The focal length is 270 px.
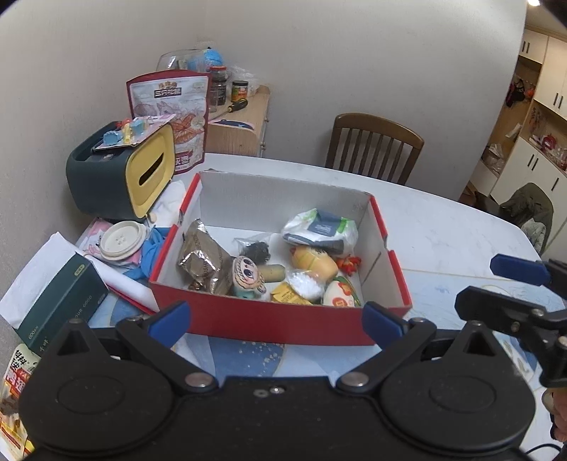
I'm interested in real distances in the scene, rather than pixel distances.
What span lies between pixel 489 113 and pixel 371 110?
756 mm

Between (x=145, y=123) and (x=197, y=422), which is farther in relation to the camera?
(x=145, y=123)

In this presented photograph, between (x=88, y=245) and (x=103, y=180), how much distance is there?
117mm

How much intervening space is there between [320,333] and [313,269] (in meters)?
0.10

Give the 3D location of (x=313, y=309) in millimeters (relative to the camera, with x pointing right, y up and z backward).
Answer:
(34, -66, -255)

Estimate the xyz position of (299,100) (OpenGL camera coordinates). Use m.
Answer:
(0.097, 0.660, -1.103)

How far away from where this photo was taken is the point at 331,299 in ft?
1.09

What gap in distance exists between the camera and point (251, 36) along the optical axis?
0.88m

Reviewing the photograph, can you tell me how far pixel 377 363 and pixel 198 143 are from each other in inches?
23.34

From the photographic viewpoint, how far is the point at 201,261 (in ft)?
1.08

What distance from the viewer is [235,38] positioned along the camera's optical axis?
882 mm

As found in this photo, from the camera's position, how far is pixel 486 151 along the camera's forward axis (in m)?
2.26

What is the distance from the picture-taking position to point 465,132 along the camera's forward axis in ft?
3.67

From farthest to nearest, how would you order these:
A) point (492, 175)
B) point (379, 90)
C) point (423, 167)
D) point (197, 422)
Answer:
point (492, 175) > point (423, 167) > point (379, 90) > point (197, 422)

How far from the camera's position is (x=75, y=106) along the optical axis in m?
0.35

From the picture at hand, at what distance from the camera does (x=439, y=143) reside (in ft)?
3.91

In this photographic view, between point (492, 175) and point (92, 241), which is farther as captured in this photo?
point (492, 175)

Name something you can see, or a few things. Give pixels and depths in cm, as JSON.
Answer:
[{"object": "snack pouch", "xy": [170, 110], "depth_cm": 46.3}, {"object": "box", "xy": [280, 321], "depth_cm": 27.7}, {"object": "wipes pack", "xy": [318, 231], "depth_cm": 39.2}, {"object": "yellow sachet", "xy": [286, 294], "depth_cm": 34.5}, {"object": "round red-and-green pack", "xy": [341, 294], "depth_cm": 33.8}, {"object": "black bag", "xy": [257, 250], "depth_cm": 39.4}]
